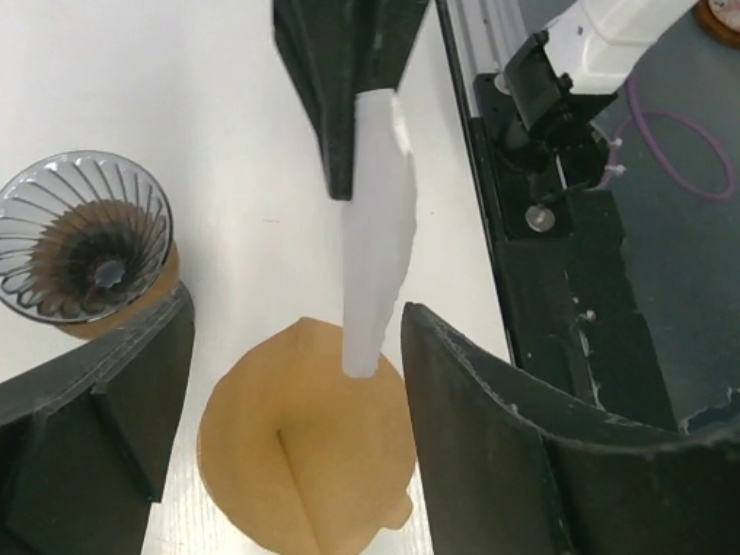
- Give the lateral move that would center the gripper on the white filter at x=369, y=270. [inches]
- About 0.9 in right, I think.
